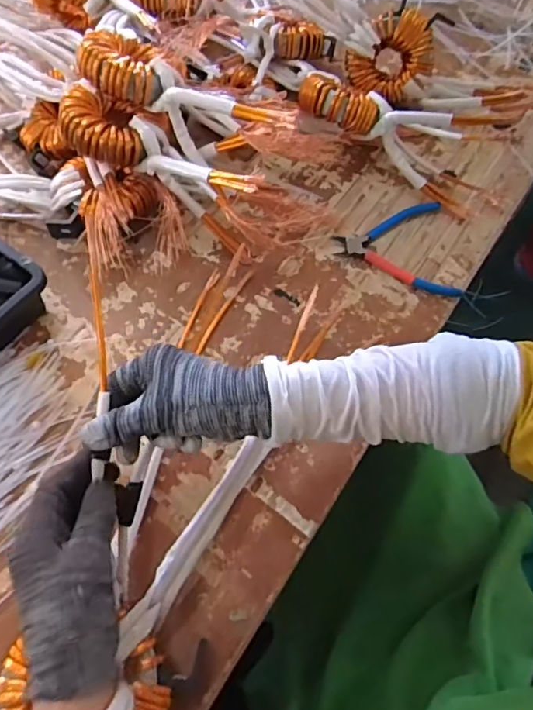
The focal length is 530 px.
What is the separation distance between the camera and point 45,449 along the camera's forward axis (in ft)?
1.663

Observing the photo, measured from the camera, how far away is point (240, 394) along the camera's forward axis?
372 mm

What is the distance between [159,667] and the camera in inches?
16.01

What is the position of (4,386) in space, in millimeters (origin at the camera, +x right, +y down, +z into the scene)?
(-249, 27, 514)

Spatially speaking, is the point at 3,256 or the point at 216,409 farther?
the point at 3,256

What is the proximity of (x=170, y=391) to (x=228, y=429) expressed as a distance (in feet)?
0.163

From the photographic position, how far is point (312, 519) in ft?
1.589

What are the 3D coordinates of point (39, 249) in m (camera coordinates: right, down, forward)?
(-0.262, -0.123, 0.601)

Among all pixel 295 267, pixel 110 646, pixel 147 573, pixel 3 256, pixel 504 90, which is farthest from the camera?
pixel 504 90

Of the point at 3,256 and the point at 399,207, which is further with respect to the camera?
the point at 399,207

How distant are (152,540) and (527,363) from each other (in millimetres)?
331

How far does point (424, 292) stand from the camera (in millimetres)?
588

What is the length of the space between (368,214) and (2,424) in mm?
457

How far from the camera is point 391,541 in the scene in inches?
24.13

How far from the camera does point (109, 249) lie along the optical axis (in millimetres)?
552

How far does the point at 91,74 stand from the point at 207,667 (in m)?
0.552

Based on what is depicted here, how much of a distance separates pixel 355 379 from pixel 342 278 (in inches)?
9.23

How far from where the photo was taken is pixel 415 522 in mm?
622

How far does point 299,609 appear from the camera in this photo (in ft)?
2.074

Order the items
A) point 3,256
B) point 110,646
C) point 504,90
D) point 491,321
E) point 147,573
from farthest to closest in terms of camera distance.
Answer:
point 491,321, point 504,90, point 3,256, point 147,573, point 110,646

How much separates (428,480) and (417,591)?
11.3 centimetres

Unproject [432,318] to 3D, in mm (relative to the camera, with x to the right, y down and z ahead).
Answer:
(176, -42, 568)
